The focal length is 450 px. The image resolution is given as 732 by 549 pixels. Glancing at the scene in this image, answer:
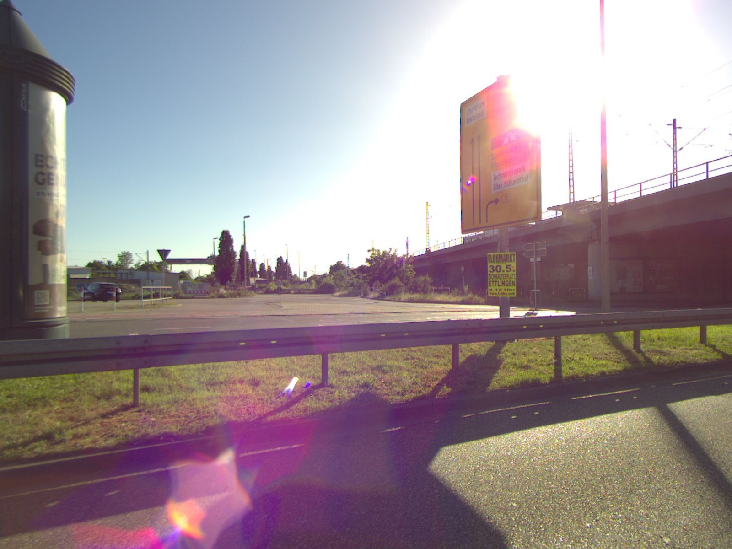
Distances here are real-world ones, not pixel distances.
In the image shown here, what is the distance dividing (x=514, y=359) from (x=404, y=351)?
1.72 metres

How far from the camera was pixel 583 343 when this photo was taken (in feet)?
26.6

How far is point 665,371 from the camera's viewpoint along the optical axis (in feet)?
21.4

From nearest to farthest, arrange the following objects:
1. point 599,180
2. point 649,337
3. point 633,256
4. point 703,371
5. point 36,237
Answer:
point 703,371 < point 36,237 < point 649,337 < point 599,180 < point 633,256

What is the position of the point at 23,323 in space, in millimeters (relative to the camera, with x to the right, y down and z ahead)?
(-4988, 683, 6794)

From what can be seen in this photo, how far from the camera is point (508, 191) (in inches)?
355

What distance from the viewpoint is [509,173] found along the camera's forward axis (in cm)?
904

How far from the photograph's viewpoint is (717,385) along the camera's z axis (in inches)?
224

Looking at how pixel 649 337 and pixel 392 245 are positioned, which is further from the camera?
pixel 392 245

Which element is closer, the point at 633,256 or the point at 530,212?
the point at 530,212

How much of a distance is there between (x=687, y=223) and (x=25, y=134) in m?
35.8

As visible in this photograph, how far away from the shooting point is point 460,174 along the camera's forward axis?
10542mm

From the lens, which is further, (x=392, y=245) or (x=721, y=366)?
(x=392, y=245)

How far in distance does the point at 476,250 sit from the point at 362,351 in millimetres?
56093

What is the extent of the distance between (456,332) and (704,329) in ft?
23.6

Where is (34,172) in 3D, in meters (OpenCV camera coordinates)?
(-4.96, -1.47, 6.99)

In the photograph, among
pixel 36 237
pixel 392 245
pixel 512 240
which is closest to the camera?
pixel 36 237

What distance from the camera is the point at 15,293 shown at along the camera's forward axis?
680 cm

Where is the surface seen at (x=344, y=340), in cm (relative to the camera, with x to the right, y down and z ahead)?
(-24, 73, 520)

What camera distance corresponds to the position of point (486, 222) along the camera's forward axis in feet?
31.8

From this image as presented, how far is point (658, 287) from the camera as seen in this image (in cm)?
3670

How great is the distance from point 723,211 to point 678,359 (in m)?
24.3

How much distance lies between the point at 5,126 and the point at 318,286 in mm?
72099
